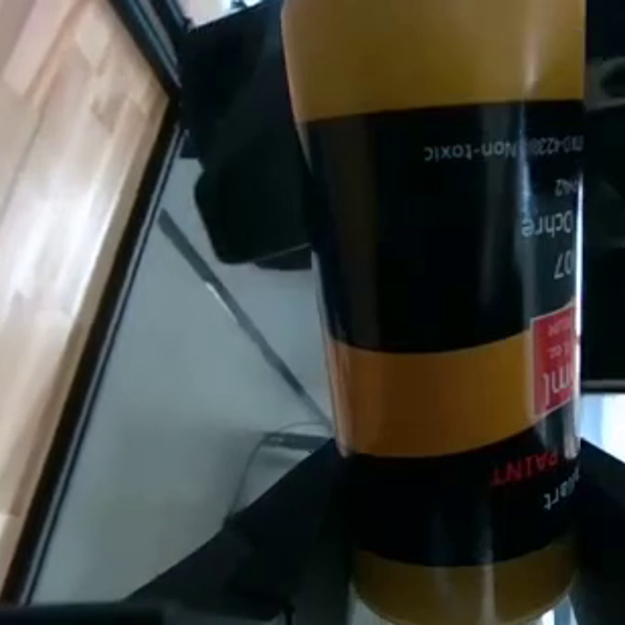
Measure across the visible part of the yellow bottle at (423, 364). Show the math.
Physical span ≈ 3.1 cm
Endpoints: (330, 364), (579, 364)
Span in the image = 579 − 330 = 249 px
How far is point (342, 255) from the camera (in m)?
0.076
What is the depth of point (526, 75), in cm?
6.7
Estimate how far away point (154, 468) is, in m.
2.359
